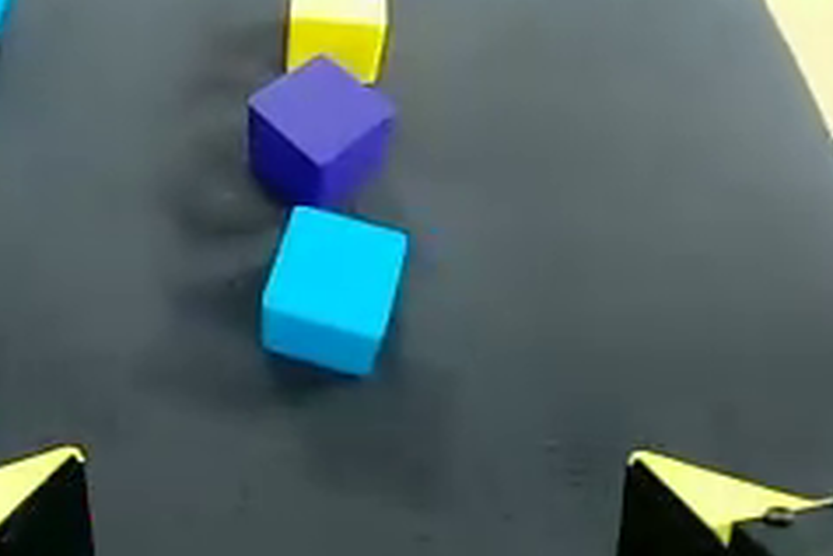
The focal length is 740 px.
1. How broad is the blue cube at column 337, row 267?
1.2 inches
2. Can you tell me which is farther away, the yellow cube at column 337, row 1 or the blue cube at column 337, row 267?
The yellow cube
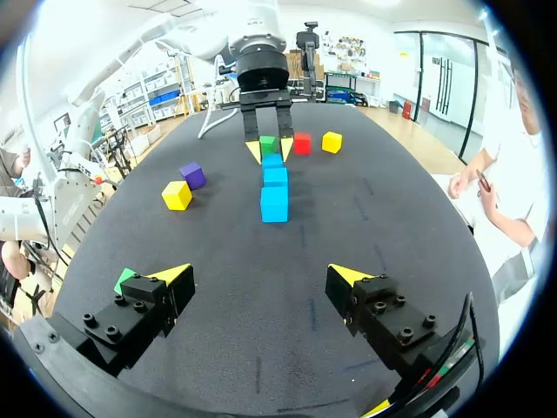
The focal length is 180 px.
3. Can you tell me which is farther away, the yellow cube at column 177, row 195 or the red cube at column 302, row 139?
The red cube
